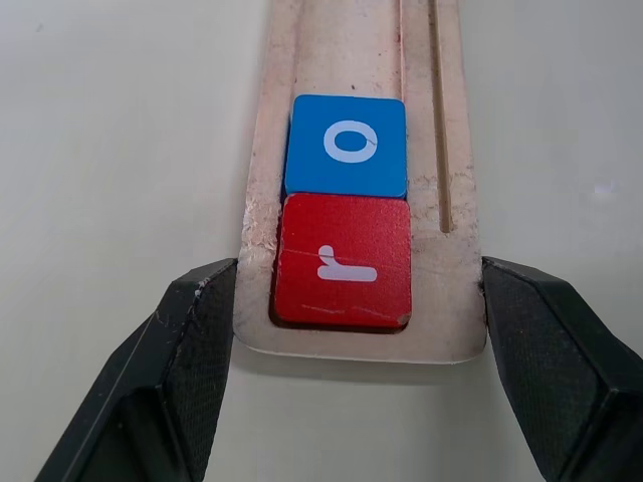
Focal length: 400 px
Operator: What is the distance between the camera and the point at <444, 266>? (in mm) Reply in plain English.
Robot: Depth: 96 millimeters.
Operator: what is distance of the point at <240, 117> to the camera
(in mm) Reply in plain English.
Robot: 115 millimeters.
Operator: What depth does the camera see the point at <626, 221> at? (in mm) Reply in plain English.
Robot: Roughly 109 millimeters.
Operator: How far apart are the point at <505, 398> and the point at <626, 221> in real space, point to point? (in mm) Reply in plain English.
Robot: It's about 62 millimeters.
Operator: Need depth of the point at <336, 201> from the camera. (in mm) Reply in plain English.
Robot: The point at <336, 201> sits about 101 millimeters away.
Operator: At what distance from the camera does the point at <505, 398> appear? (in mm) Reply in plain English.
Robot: Approximately 93 millimeters.
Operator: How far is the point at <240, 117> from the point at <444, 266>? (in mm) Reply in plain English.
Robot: My estimate is 70 millimeters.
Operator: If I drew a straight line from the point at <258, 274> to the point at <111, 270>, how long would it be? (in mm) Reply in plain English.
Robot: Roughly 37 millimeters.
